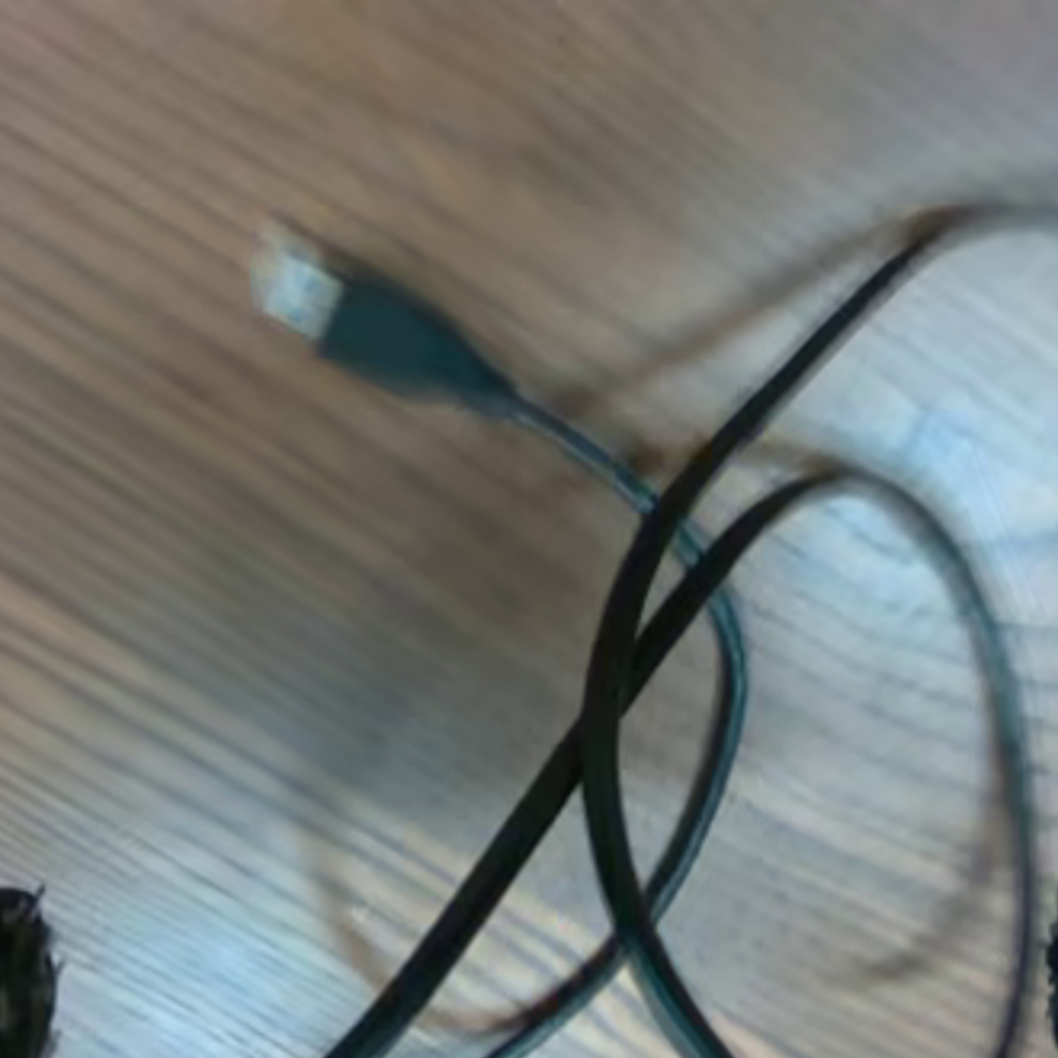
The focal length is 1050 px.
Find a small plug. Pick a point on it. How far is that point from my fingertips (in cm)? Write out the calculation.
Where the fingertips would meet: pixel (550, 948), depth ≈ 9.5 cm
Small plug: pixel (383, 335), depth ≈ 19.1 cm
Ahead = object depth - fingertip depth = 19.1 - 9.5 = 9.6 cm
Right of the fingertips ≈ -3.2 cm
Down from the fingertips ≈ -7.9 cm
Straight-line distance = √(ahead² + right² + down²) = √(9.6² + (-3.2)² + (-7.9)²) = 12.8 cm
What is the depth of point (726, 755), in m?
0.21
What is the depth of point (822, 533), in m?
0.20
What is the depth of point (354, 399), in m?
0.20
